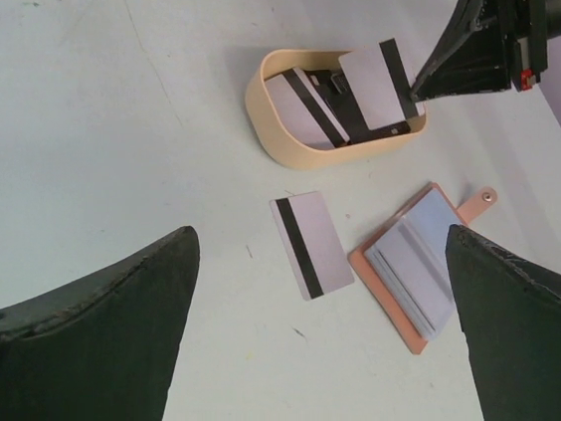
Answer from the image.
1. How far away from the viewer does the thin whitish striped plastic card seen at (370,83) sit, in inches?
14.8 inches
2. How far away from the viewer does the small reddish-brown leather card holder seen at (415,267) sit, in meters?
0.388 meters
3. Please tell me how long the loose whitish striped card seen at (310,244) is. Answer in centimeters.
8.5 centimeters
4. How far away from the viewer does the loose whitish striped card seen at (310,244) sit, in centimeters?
35.6 centimeters
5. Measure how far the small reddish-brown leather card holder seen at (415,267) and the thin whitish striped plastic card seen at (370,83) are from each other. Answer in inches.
6.7 inches
